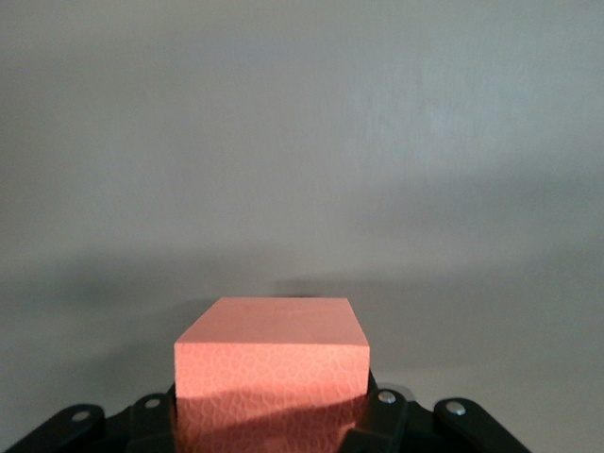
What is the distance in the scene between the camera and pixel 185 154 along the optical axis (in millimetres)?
204

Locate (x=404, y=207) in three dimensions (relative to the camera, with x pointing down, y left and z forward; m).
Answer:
(-0.012, -0.057, 0.210)

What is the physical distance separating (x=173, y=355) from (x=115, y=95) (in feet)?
0.49

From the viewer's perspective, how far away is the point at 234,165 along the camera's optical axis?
205mm

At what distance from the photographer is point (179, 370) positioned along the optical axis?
0.11 meters

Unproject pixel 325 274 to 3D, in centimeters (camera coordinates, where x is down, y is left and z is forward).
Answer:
(2.7, -1.2, 21.2)

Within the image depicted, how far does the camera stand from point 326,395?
0.11m

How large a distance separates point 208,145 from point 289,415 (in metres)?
0.15

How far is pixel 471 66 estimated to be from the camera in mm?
204

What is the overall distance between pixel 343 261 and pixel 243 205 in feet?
0.22

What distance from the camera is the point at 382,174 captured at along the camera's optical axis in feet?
0.68

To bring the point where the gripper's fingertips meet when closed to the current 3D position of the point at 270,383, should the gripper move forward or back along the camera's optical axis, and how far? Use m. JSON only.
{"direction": "back", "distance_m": 0.055}

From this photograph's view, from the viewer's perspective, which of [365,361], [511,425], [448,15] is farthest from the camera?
[511,425]

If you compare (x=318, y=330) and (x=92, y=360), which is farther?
(x=92, y=360)

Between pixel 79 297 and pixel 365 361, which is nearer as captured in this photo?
pixel 365 361

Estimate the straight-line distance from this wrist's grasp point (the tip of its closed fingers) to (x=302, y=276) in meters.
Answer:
0.06

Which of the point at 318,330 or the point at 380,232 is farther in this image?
the point at 380,232

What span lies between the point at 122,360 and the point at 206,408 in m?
0.13

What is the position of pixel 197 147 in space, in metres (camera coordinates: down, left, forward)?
(-0.045, 0.060, 0.204)

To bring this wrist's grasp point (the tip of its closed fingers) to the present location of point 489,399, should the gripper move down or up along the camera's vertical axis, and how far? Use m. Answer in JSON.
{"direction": "down", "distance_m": 0.045}

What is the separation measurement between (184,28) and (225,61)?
0.03m

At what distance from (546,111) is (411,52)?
0.09 metres

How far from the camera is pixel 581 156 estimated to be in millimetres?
210

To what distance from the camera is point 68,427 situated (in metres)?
0.10

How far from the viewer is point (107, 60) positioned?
198 mm

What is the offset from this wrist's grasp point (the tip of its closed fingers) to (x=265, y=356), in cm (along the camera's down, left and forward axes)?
(-2.1, 0.1, -5.5)

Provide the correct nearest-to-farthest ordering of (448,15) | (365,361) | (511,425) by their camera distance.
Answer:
(365,361)
(448,15)
(511,425)
